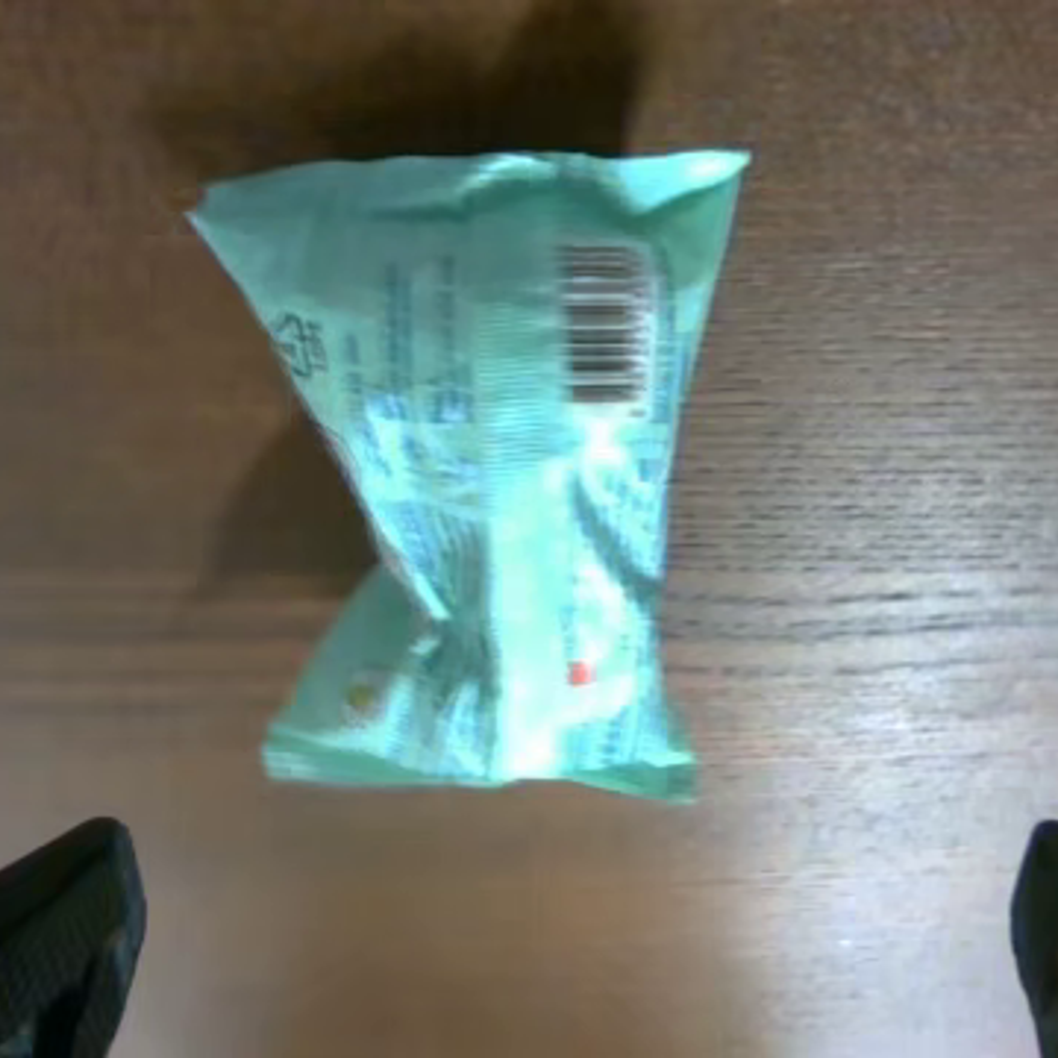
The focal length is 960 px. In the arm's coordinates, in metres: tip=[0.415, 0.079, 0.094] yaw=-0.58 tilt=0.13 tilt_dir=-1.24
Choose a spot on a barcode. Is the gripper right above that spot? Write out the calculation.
Barcode: pixel (603, 268)
Spot straight below the gripper: (529, 597)
Error right in the image ≈ 0.011 m
Error up in the image ≈ 0.045 m
Image right, in the arm's axes = (cos(yaw), sin(yaw)) = (cos(-0.58), sin(-0.58)) = (0.836, -0.548)
Image up, in the arm's axes = (-sin(yaw), cos(yaw)) = (0.548, 0.836)
Move = error right × image right + error up × image up = 0.011 × (0.836, -0.548) + 0.045 × (0.548, 0.836) = (0.034, 0.032) m
New position = tip + move = (0.415, 0.079) + (0.034, 0.032) = (0.449, 0.111) m
Distance to move = √(0.034² + 0.032²) = 0.047 m
Lined up (within 0.02 m)? 0.047 ≥ 0.02, so no
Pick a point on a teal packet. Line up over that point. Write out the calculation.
Teal packet: pixel (477, 289)
Spot straight below the gripper: (529, 597)
Error right in the image ≈ -0.005 m
Error up in the image ≈ 0.043 m
Image right, in the arm's axes = (cos(yaw), sin(yaw)) = (cos(-0.58), sin(-0.58)) = (0.836, -0.548)
Image up, in the arm's axes = (-sin(yaw), cos(yaw)) = (0.548, 0.836)
Move = error right × image right + error up × image up = -0.005 × (0.836, -0.548) + 0.043 × (0.548, 0.836) = (0.019, 0.039) m
New position = tip + move = (0.415, 0.079) + (0.019, 0.039) = (0.434, 0.118) m
Distance to move = √(0.019² + 0.039²) = 0.043 m
Already lined up (within 0.02 m)? 0.043 ≥ 0.02, so no
